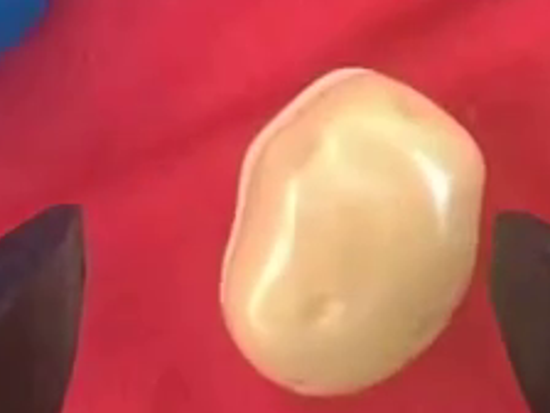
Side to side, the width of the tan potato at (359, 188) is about 0.04m.
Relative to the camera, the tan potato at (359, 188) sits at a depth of 0.13m.
